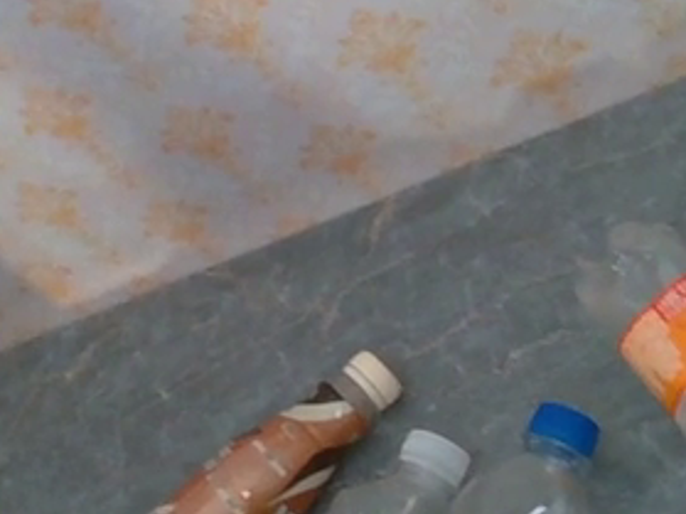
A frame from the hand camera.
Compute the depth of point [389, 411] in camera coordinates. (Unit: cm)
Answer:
about 54.4 cm
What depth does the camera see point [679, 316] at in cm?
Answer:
about 41.6 cm
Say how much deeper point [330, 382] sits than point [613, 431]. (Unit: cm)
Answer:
about 7.0 cm
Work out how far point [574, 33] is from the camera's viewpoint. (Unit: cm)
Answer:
about 56.6 cm
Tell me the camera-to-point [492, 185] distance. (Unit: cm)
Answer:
about 60.0 cm
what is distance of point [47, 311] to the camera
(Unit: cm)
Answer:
about 79.2 cm
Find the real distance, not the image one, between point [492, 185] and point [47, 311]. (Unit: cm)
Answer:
about 40.0 cm
